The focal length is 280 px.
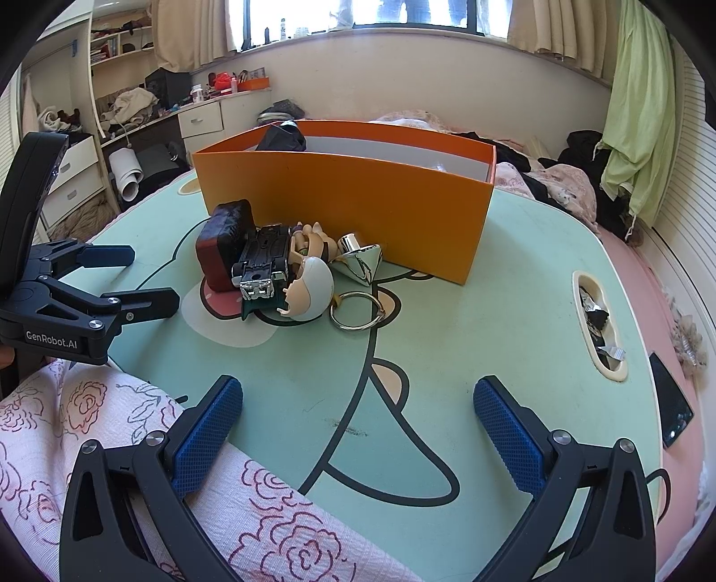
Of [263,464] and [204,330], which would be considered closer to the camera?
[263,464]

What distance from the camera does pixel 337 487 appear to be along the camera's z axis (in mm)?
92

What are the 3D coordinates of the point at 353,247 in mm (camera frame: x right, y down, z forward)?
(-5, -33, 168)

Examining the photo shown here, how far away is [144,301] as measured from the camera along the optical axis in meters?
0.13

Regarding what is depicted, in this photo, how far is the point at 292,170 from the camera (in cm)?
16.4

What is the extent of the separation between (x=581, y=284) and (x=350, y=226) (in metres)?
0.21

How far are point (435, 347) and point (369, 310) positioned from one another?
1.71 inches

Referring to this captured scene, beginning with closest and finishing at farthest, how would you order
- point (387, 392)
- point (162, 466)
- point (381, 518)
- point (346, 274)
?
1. point (162, 466)
2. point (381, 518)
3. point (387, 392)
4. point (346, 274)

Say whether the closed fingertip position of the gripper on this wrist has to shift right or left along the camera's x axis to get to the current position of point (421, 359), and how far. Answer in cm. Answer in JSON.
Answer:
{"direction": "right", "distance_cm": 3.0}

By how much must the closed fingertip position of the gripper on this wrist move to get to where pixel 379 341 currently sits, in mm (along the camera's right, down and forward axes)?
(8, -15, 17)

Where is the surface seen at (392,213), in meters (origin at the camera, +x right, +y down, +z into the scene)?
(0.019, -0.053, 0.161)

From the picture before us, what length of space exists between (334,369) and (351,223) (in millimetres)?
97

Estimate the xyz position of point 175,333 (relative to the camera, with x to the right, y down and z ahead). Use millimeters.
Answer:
(-116, 20, 143)

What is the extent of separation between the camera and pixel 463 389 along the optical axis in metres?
0.12

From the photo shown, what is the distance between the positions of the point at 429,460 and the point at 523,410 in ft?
0.15

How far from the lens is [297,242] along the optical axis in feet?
0.51

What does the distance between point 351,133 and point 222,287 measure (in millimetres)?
203

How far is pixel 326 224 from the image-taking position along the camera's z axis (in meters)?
0.19

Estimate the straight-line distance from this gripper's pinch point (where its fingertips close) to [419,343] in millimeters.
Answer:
37

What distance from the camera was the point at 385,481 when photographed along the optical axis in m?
0.09

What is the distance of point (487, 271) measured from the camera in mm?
188

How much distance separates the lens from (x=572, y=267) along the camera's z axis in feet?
0.67

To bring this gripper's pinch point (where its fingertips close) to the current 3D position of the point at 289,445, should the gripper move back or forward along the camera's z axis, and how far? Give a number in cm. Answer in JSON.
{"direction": "back", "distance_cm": 2.5}

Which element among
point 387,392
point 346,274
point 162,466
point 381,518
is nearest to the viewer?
point 162,466

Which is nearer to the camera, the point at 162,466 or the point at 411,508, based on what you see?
the point at 162,466

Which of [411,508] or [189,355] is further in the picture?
[189,355]

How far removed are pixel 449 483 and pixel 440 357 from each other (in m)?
0.07
